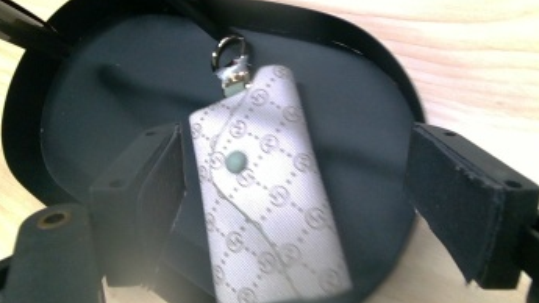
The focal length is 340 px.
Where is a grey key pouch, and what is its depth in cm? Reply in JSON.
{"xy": [267, 186], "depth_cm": 15.4}
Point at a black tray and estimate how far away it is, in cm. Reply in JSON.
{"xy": [28, 139], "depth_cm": 25.9}
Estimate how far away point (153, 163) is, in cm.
7.9
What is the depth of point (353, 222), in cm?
15.5
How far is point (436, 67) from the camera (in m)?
0.163
